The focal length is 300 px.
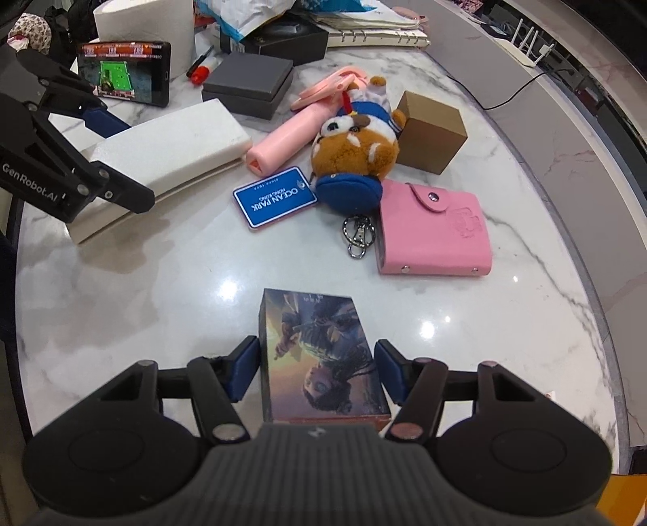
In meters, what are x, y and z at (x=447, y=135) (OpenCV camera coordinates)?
(0.109, -0.117, 0.227)

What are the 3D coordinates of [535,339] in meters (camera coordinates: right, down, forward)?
(0.202, 0.063, 0.228)

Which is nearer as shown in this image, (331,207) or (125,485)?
(125,485)

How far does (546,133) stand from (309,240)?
1151mm

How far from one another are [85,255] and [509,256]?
37.6 cm

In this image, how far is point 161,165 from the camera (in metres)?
0.18

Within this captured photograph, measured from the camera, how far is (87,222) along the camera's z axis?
0.482 ft

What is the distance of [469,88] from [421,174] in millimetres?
1204

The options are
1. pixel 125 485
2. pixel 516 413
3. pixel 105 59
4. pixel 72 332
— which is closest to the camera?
pixel 125 485

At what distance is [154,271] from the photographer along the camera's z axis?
194 millimetres

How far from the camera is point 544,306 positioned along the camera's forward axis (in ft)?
0.80

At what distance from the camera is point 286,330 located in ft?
0.43

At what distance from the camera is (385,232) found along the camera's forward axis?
0.21 m

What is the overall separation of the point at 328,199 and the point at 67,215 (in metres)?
0.17

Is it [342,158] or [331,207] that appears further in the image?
[331,207]

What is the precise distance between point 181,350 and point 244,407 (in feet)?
0.18

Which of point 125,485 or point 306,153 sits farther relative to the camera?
point 306,153

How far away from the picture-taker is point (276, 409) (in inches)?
4.19

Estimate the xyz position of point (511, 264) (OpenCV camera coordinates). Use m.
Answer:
(0.185, -0.007, 0.253)

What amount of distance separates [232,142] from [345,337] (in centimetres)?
16.7

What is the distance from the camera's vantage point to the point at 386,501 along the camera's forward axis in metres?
0.04

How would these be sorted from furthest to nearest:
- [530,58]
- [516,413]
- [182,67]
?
[530,58], [182,67], [516,413]

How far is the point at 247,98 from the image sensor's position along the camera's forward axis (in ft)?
0.80
